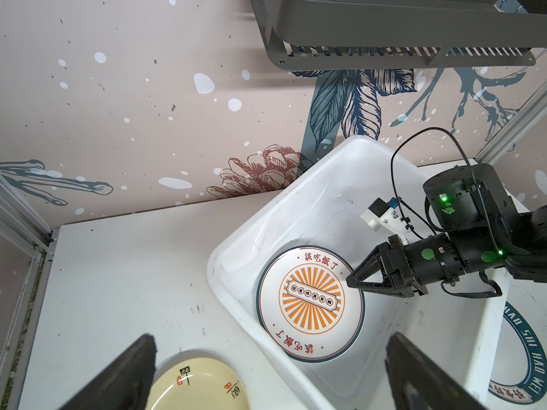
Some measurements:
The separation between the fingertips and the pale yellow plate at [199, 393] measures 32cm.
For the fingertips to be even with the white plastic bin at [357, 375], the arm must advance 16cm.
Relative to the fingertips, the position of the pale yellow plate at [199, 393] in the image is lower.
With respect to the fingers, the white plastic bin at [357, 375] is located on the right.
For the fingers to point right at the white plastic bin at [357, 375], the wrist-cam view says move down.
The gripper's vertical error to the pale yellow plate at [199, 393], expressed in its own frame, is 28cm down.
